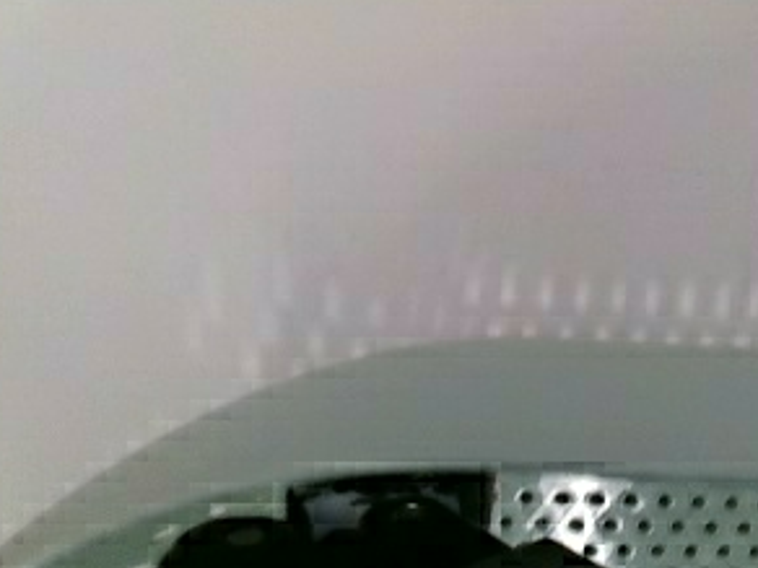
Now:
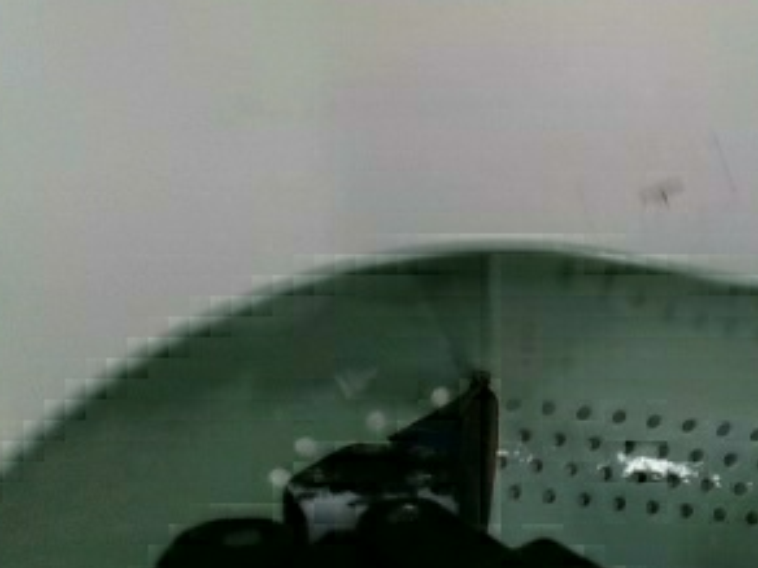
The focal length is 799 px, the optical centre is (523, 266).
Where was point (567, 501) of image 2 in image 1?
out of view
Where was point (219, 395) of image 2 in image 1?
out of view
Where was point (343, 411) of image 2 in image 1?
out of view
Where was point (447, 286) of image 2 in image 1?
out of view
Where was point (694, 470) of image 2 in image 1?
out of view
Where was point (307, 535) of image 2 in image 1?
on the gripper
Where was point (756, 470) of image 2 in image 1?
out of view
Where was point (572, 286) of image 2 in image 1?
out of view
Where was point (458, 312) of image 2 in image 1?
out of view
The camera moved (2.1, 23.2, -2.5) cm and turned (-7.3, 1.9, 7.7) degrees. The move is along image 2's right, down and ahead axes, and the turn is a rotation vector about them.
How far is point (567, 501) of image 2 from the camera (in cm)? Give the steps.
In image 1: out of view, so can't triangulate
Depth: about 18.4 cm
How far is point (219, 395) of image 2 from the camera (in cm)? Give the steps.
In image 1: out of view, so can't triangulate
Depth: about 18.8 cm
